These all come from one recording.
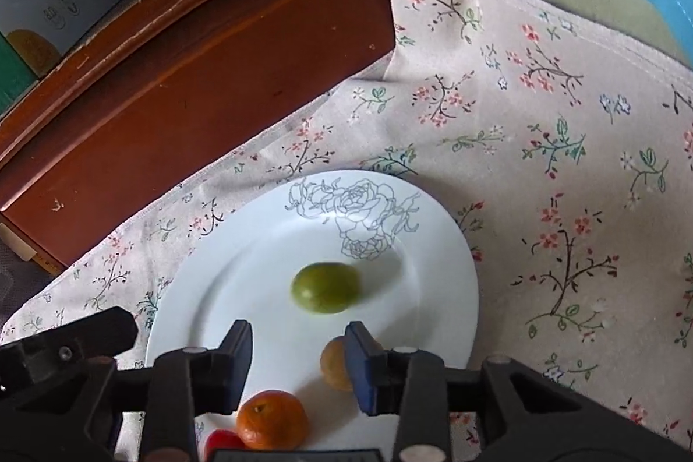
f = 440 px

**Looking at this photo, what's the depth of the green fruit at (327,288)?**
roughly 224 mm

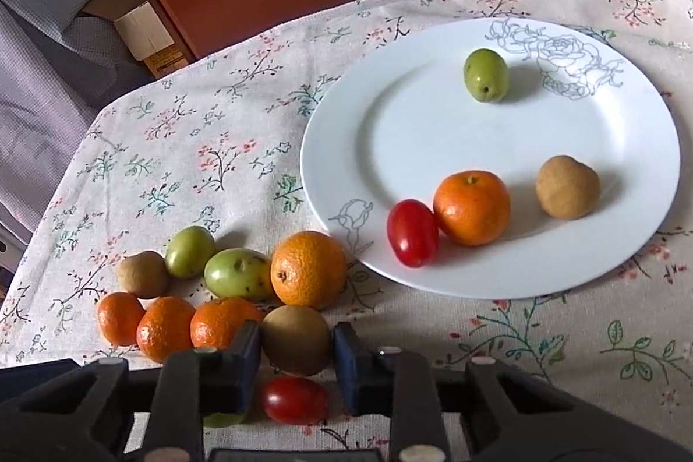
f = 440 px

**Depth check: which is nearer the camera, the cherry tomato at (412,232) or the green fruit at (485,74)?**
the cherry tomato

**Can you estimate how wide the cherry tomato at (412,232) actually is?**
roughly 21 mm

